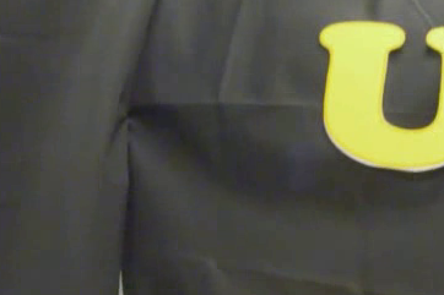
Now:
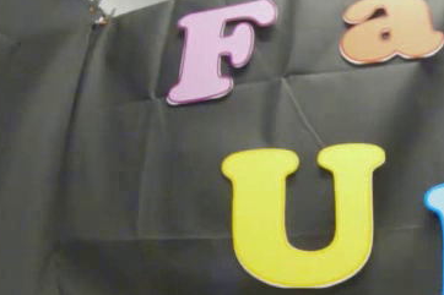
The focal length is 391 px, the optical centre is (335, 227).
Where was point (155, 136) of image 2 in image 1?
[249, 6]
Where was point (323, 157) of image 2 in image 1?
[432, 36]
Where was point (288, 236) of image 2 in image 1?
[385, 112]
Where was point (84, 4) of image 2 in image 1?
out of view
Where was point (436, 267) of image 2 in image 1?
out of view
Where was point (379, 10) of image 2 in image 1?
out of view
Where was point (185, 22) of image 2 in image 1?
out of view
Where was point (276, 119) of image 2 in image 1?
out of view
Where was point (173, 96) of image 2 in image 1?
out of view
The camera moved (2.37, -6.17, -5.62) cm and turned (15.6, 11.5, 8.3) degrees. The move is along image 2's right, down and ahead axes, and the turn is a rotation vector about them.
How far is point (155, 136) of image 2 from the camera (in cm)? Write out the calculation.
Match in image 1: (249, 6)
Lens distortion: too large to triangulate
Depth by eye: about 89.8 cm
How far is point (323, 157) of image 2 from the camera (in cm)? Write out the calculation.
Match in image 1: (432, 36)
Lens distortion: too large to triangulate
Depth by eye: about 81.9 cm
